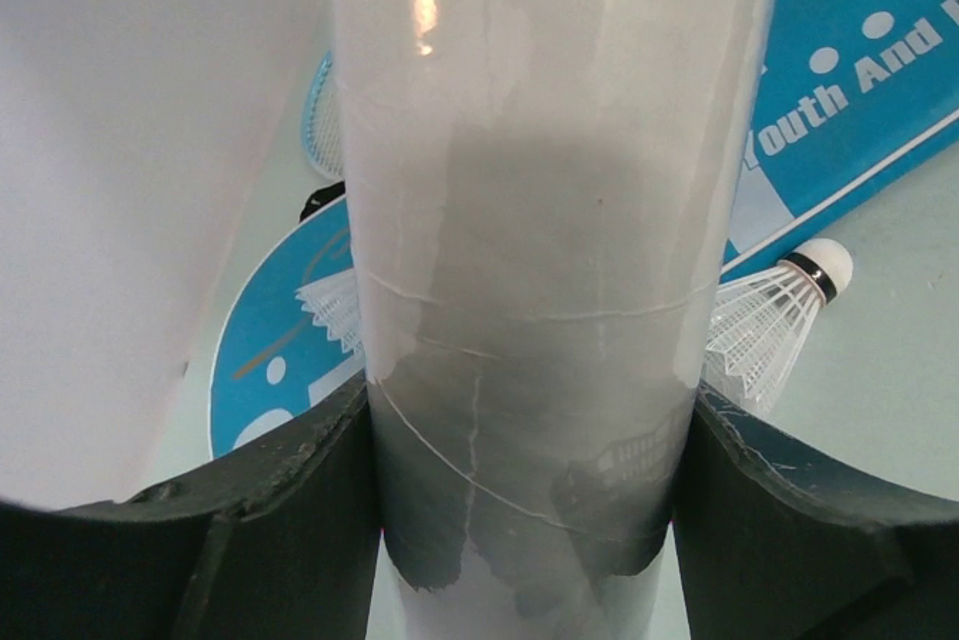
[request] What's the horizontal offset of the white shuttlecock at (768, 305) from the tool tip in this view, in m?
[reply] right: 0.094m
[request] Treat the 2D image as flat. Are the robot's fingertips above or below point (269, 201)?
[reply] below
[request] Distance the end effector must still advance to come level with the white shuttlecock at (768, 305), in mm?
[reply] 75mm
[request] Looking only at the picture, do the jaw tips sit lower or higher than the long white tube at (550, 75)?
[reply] lower
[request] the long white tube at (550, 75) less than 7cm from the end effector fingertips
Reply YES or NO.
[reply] NO
